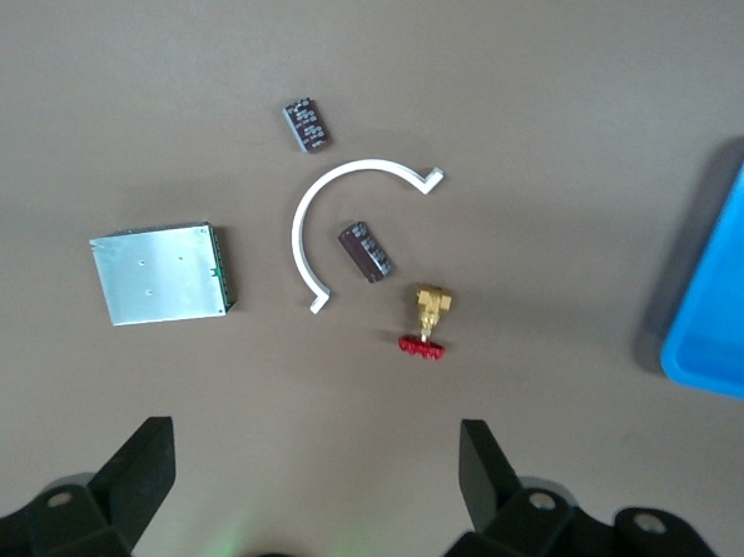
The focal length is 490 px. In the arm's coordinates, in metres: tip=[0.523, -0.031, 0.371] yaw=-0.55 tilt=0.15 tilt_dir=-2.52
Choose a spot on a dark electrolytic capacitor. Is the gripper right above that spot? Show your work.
Dark electrolytic capacitor: pixel (361, 244)
Spot straight below the gripper: (356, 245)
Offset right in the picture ~ 0.004 m
Offset up in the picture ~ 0.000 m
Picture right, in the arm's axes = (cos(yaw), sin(yaw)) = (cos(-0.55), sin(-0.55)) = (0.853, -0.523)
Picture up, in the arm's axes = (-sin(yaw), cos(yaw)) = (0.523, 0.853)
Move = offset right * picture right + offset up * picture up = 0.004 * (0.853, -0.523) + 0.000 * (0.523, 0.853) = (0.003, -0.002) m
Goal = tip + move = (0.523, -0.031) + (0.003, -0.002) = (0.526, -0.033) m
Length of the move = sqrt(0.003**2 + (-0.002)**2) = 0.004 m
Lined up (within 0.02 m)? 0.004 < 0.02, so yes
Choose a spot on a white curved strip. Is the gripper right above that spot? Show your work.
White curved strip: pixel (422, 184)
Spot straight below the gripper: (356, 245)
Offset right in the picture ~ 0.066 m
Offset up in the picture ~ 0.060 m
Picture right, in the arm's axes = (cos(yaw), sin(yaw)) = (cos(-0.55), sin(-0.55)) = (0.853, -0.523)
Picture up, in the arm's axes = (-sin(yaw), cos(yaw)) = (0.523, 0.853)
Move = offset right * picture right + offset up * picture up = 0.066 * (0.853, -0.523) + 0.060 * (0.523, 0.853) = (0.088, 0.017) m
Goal = tip + move = (0.523, -0.031) + (0.088, 0.017) = (0.611, -0.014) m
Length of the move = sqrt(0.088**2 + 0.017**2) = 0.090 m
Lined up (within 0.02 m)? 0.090 >= 0.02, so no
